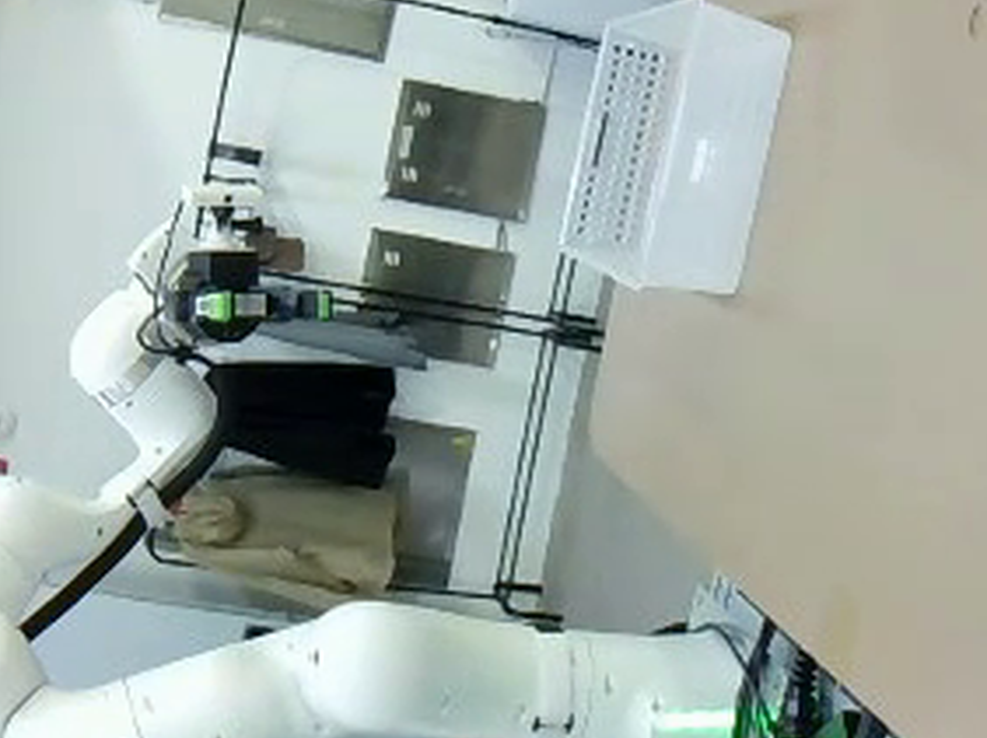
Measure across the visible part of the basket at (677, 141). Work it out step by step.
Actual size: about 19.8 cm
Edges: (644, 287), (705, 3)
Apparent size = sqrt((705 - 644)^2 + (287 - 3)^2) = 290 px
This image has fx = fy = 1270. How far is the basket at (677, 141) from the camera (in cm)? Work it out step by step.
Distance = focal length * actual size / apparent size = 1270 * 19.8 / 290 = 86.7 cm
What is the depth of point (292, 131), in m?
3.904
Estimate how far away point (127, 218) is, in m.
3.776
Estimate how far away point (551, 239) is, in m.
4.265
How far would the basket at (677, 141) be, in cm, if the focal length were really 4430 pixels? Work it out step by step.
Distance = focal length * actual size / apparent size = 4430 * 19.8 / 290 = 302.5 cm
